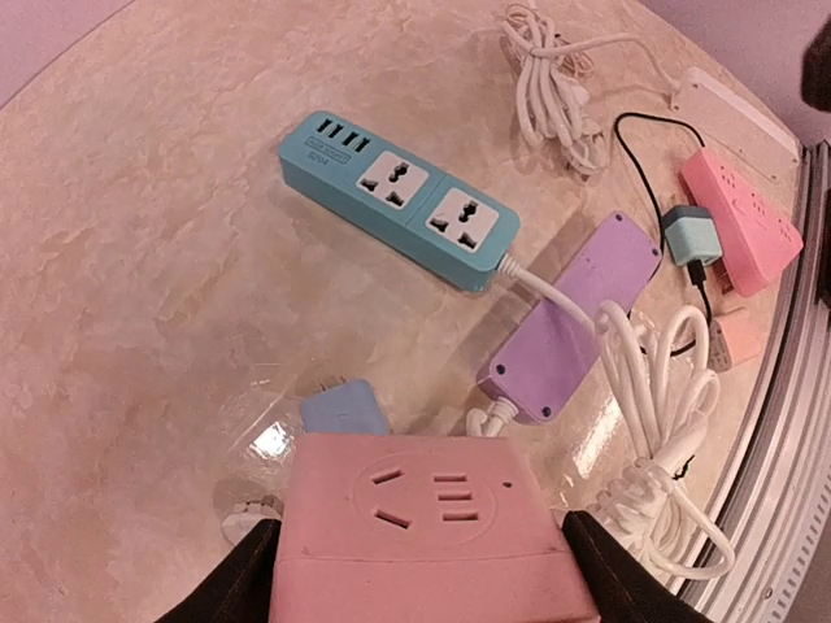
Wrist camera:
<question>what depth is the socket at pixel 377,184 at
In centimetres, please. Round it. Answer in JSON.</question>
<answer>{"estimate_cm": 26}</answer>
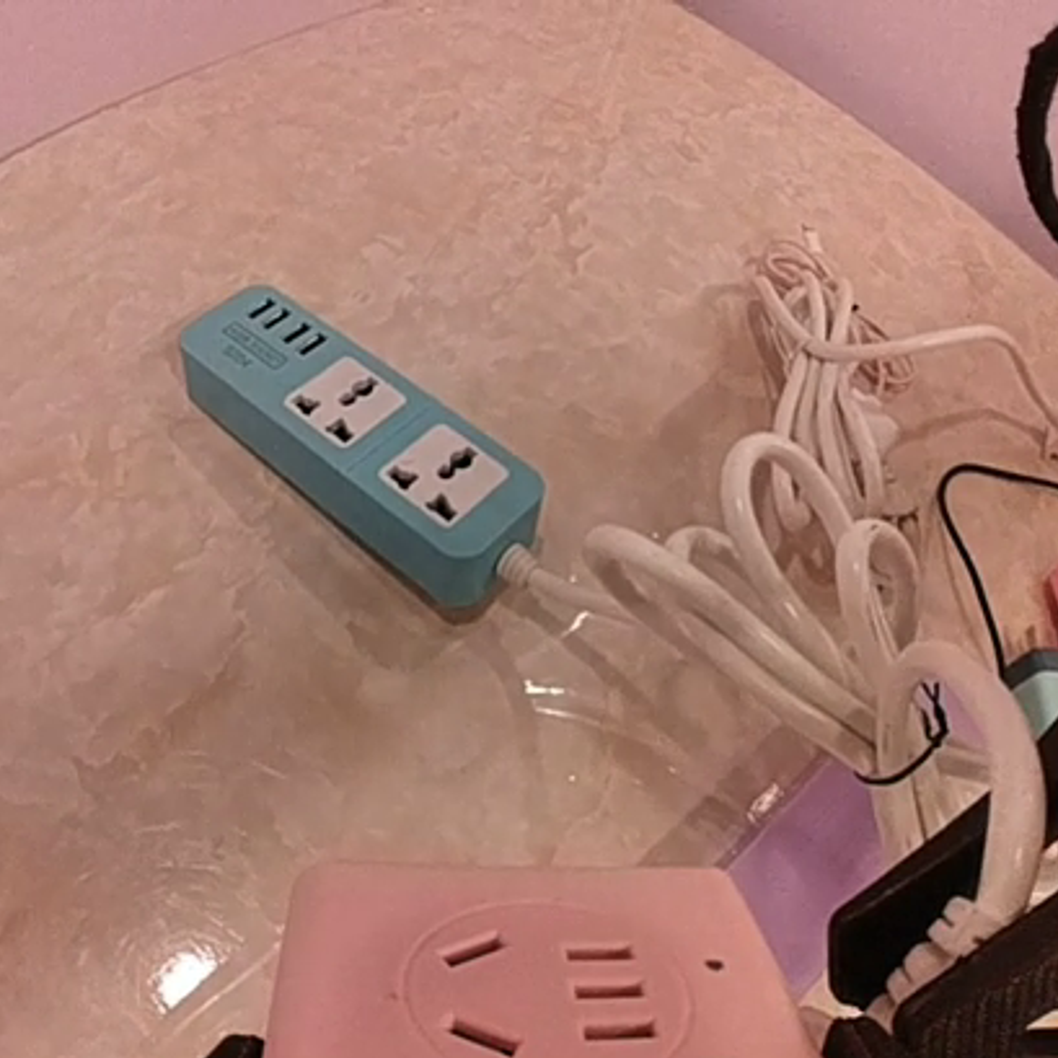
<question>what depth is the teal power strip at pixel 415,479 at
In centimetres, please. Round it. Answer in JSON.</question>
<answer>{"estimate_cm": 32}</answer>
